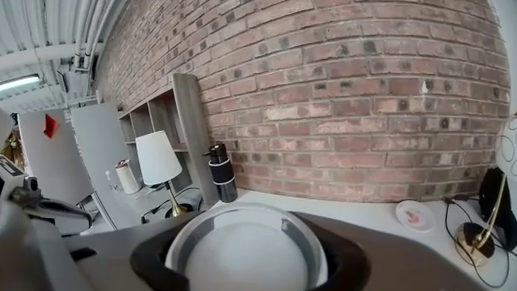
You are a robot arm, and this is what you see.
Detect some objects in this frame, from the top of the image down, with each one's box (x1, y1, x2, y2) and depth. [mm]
1. gray wooden shelf: [119, 73, 218, 205], 742 mm
2. white table lamp: [136, 131, 186, 217], 454 mm
3. black bottle: [204, 141, 237, 203], 553 mm
4. paper towel roll: [115, 160, 142, 195], 803 mm

